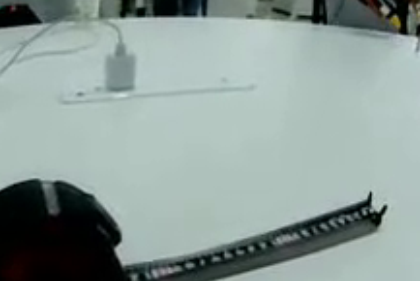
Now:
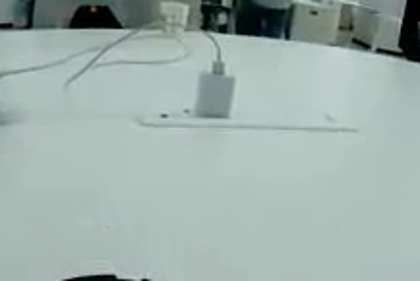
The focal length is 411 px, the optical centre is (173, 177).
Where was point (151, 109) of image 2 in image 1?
[69, 89]
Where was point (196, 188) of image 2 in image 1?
[107, 145]
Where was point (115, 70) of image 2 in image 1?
[36, 61]
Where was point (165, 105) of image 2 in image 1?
[81, 85]
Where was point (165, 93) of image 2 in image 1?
[80, 76]
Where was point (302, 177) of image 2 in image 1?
[196, 128]
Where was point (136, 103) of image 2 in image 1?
[56, 87]
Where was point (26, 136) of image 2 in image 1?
out of view
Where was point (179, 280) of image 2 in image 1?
hidden
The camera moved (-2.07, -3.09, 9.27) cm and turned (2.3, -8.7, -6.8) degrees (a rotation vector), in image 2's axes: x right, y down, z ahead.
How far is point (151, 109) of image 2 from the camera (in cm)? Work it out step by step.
Same point in image 1: (69, 89)
Lens distortion: small
Without the rotation = (69, 89) rotated by (-2.3, 8.7, 6.8) degrees = (144, 100)
Parallax in y = 100 − 109 = -9 px, too small to triangulate
Depth by eye ≈ 51.9 cm
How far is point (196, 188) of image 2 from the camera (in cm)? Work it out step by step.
Same point in image 1: (107, 145)
Lens distortion: small
Without the rotation = (107, 145) rotated by (-2.3, 8.7, 6.8) degrees = (173, 158)
Parallax in y = 158 − 188 = -30 px
Pixels from centre = 158 − 177 = -19 px
Depth = (focal length × move down − pixels from centre × move ahead) / parallax = (411 × (-3.09) − (-19) × 9.27) / (-30) = (-1269.99 − (-176.13)) / (-30) = -1093.86 / (-30) = 36.5 cm
